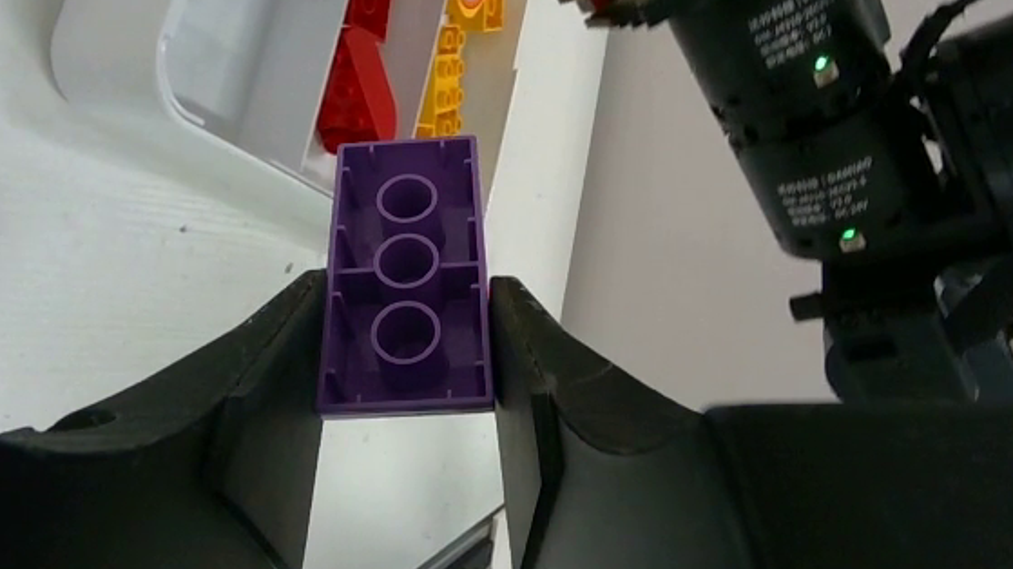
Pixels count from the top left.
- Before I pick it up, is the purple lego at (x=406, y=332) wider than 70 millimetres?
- No
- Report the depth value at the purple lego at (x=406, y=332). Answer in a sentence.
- Looking through the camera, the purple lego at (x=406, y=332) is about 5.4 inches away.
